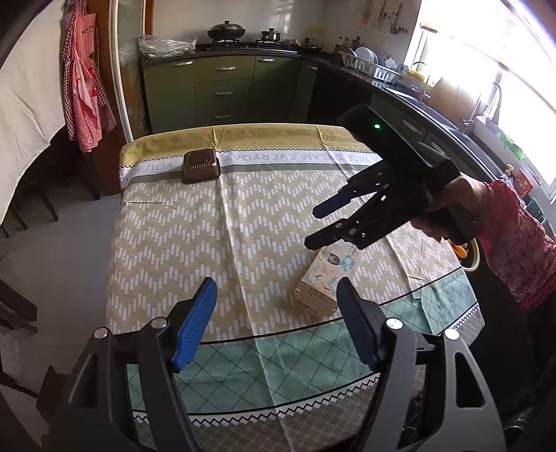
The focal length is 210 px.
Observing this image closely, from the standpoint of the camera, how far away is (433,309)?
0.248m

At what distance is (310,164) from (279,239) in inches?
7.61

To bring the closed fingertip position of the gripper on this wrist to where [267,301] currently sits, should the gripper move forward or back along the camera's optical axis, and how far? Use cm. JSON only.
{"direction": "forward", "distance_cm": 10.8}

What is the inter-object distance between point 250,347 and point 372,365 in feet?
0.557

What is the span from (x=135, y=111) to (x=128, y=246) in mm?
1321

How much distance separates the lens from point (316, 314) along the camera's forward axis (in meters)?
0.235

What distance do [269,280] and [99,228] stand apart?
134.4 cm

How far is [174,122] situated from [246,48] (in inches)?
33.41

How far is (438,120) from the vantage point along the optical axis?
0.851m

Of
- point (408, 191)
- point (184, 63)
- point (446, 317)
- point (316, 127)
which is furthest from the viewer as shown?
point (184, 63)

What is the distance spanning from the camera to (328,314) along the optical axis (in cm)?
23.1

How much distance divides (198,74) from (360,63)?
1.196 metres

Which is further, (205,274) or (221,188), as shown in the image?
(221,188)

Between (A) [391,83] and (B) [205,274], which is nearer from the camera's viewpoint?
(B) [205,274]

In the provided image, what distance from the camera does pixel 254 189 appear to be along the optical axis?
0.347 meters

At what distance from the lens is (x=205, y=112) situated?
153.3 centimetres

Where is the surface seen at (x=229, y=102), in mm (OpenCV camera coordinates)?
(-384, -1043, 1533)

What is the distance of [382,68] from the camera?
3.355ft

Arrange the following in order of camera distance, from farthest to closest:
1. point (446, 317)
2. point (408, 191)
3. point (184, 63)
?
point (184, 63) > point (446, 317) > point (408, 191)

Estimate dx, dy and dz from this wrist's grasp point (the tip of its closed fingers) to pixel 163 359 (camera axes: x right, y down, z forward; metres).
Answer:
(-0.041, 0.013, -0.071)

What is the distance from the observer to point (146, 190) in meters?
0.318

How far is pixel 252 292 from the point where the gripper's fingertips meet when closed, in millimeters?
121

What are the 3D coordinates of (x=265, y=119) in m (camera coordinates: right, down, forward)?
(-0.099, -1.002, 1.800)

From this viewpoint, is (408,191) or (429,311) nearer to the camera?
(408,191)

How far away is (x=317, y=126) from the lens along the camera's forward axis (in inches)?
18.71

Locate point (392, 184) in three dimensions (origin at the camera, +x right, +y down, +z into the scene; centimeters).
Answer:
(11.0, -4.1, 17.7)

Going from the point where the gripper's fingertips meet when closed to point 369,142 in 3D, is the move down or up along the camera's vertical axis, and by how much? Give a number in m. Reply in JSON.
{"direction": "up", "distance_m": 0.103}
